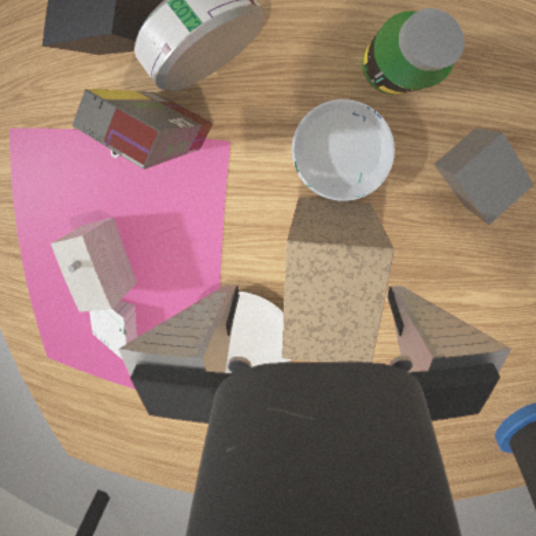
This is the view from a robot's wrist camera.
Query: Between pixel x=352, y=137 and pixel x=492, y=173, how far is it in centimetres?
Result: 10.6
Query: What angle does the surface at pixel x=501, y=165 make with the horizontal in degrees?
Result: 0
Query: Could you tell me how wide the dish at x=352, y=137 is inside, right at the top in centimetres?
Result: 7.0
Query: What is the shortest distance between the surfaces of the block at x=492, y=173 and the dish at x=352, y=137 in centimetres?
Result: 3.8
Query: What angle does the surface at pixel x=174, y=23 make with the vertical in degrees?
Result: 88
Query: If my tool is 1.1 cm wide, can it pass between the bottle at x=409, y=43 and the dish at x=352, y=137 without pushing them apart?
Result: Yes.
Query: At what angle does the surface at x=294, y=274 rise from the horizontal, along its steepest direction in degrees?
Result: 1
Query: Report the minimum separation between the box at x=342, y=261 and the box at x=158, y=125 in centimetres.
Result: 8.7
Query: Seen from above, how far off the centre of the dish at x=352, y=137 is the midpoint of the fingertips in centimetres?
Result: 3.8
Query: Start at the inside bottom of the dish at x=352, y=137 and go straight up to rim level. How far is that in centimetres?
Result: 1.6
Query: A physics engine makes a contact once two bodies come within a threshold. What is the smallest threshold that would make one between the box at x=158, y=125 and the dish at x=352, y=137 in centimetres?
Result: 6.5
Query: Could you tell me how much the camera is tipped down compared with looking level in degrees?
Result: 63
